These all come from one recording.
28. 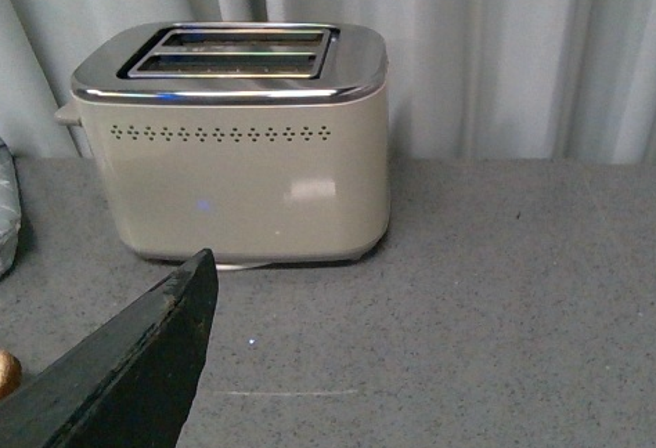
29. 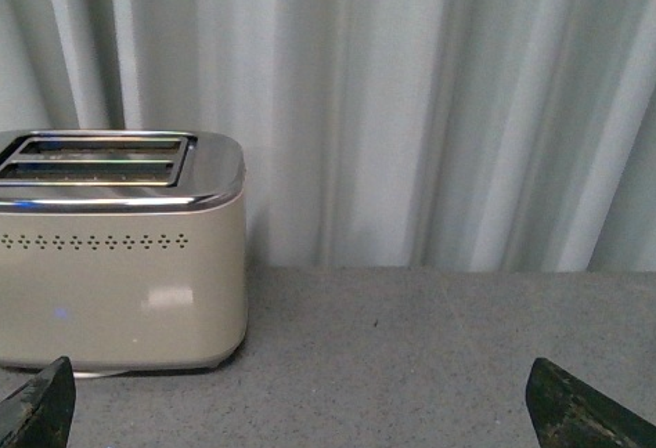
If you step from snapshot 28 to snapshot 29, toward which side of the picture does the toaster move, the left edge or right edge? left edge
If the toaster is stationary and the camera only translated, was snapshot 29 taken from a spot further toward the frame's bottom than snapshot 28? no
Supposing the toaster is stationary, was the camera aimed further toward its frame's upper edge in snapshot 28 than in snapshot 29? no
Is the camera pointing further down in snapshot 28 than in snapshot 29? yes
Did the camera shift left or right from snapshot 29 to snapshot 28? left
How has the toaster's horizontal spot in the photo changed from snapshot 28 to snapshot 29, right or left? left
